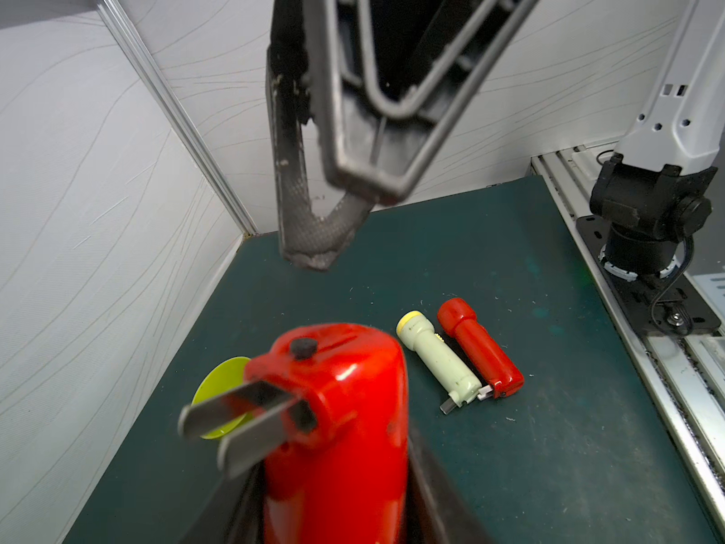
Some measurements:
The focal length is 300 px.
Where along the depth axis is pixel x=184, y=197, counting from the camera?
Answer:
Estimated at 68.4 cm.
For pixel x=669, y=178 and pixel x=592, y=169, which is farther from the camera?
Answer:
It's pixel x=592, y=169.
Now find how far pixel x=177, y=452 is from pixel x=430, y=311.
Answer:
That's roughly 43.0 cm.
please estimate depth for pixel x=50, y=394
Answer:
It's roughly 41.3 cm from the lens.
